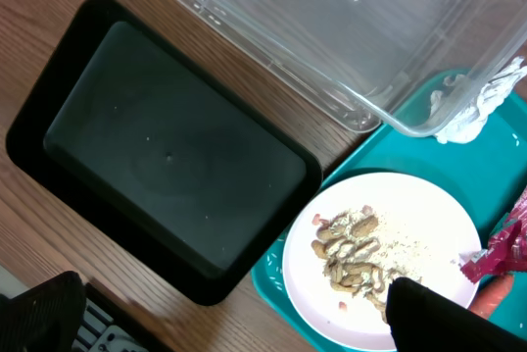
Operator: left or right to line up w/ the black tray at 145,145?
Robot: left
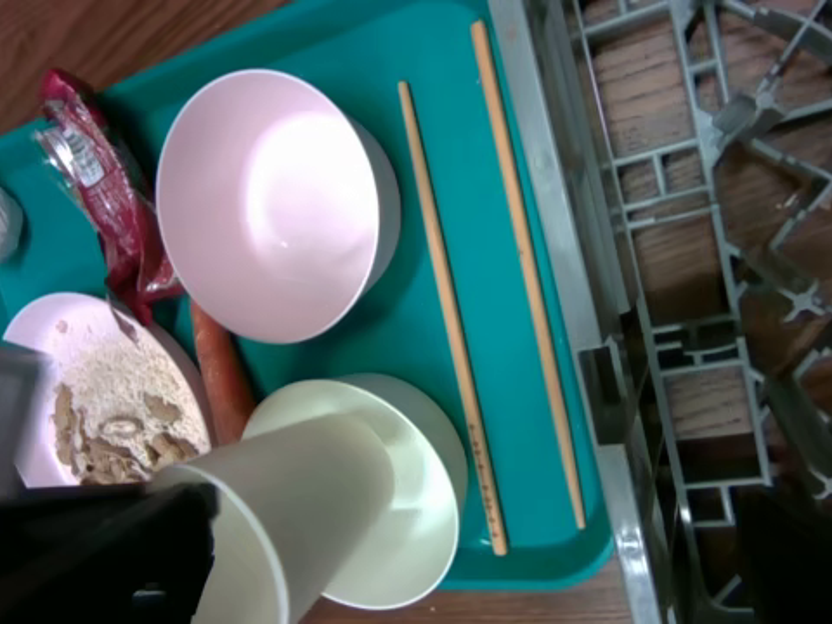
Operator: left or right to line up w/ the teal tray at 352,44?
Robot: left
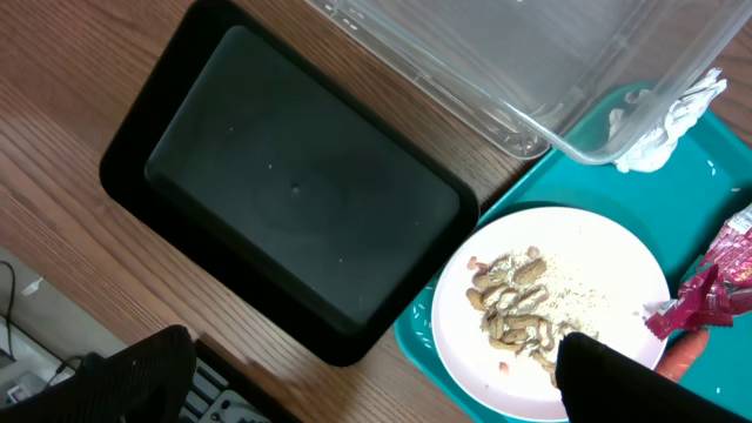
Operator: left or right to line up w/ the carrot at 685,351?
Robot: right
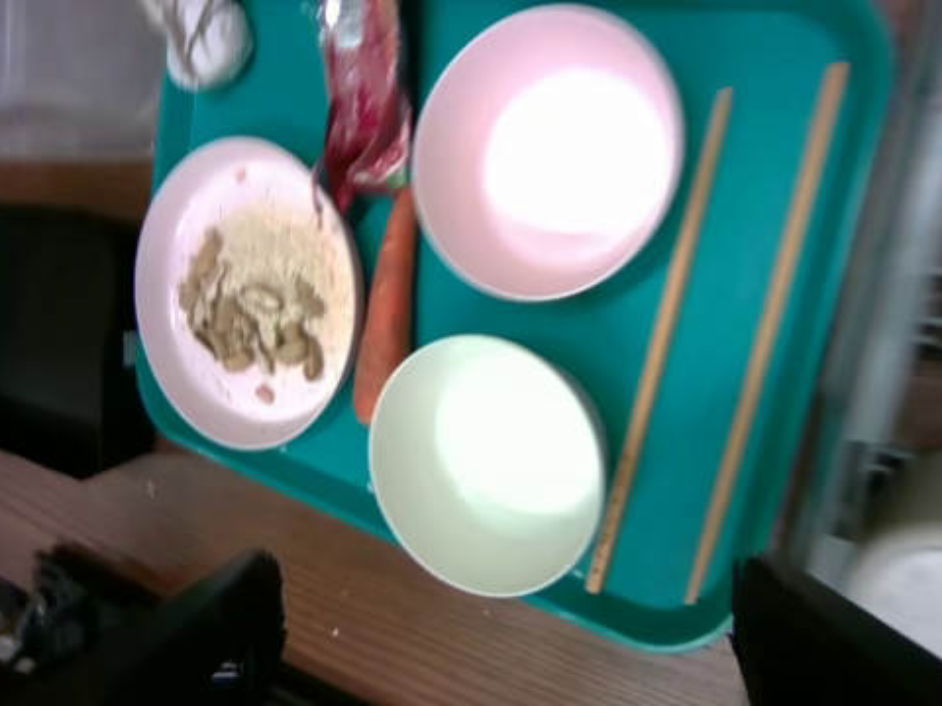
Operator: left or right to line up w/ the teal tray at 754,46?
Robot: right
